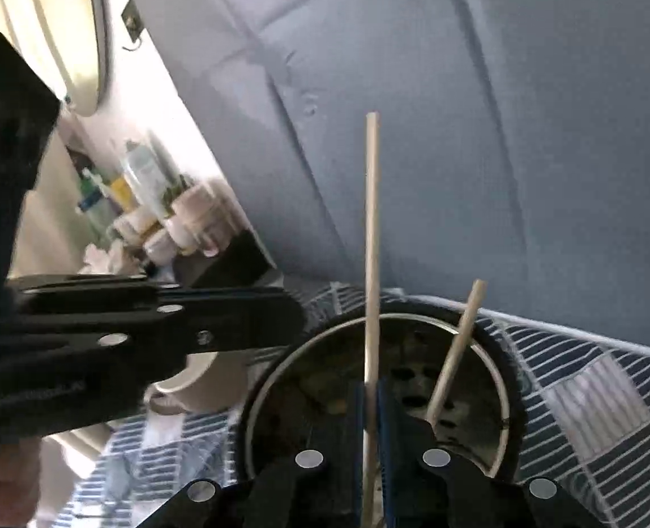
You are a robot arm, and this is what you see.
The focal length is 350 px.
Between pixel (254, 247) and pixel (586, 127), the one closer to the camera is pixel (586, 127).
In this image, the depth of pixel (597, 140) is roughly 14.7 centimeters.
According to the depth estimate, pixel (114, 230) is 74.1 centimeters from the camera.
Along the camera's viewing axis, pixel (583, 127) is 14.8 centimeters out.
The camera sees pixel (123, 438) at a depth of 37.7 centimeters.
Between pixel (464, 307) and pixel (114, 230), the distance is 78.7 centimeters.
